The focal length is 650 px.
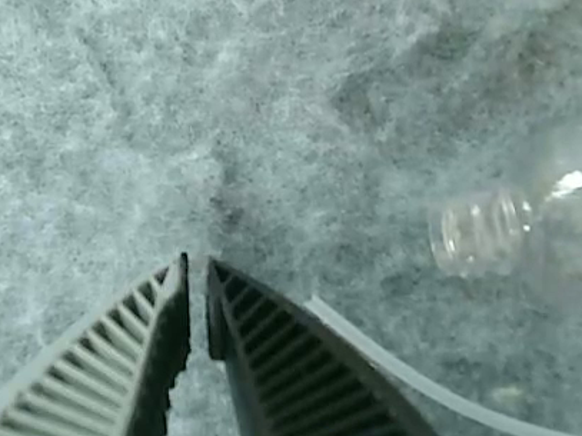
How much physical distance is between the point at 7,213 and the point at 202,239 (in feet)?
0.17

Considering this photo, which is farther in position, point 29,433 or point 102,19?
point 102,19

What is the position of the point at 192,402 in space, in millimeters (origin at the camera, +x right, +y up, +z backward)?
(-26, -48, -170)

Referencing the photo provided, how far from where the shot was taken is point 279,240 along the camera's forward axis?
17.3 centimetres

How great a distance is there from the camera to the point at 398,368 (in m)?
0.17

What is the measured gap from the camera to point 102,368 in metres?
0.10

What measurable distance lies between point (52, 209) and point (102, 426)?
9.3 cm

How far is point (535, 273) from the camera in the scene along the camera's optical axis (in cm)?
16.9

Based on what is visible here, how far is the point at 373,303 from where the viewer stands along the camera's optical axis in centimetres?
17.2

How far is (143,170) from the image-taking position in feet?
0.56

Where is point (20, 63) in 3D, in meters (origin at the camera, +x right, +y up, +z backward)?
(-0.071, 0.041, -0.166)

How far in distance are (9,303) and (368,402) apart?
0.11 meters

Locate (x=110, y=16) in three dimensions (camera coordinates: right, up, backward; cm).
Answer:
(-4.7, 5.3, -16.6)

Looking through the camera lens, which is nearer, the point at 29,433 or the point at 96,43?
the point at 29,433

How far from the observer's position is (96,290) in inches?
6.64

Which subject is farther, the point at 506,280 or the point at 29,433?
the point at 506,280

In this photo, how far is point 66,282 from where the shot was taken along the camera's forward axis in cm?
16.8

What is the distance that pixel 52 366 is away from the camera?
3.90 inches

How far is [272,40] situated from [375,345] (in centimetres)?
8.4

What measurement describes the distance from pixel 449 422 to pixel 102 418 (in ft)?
0.35
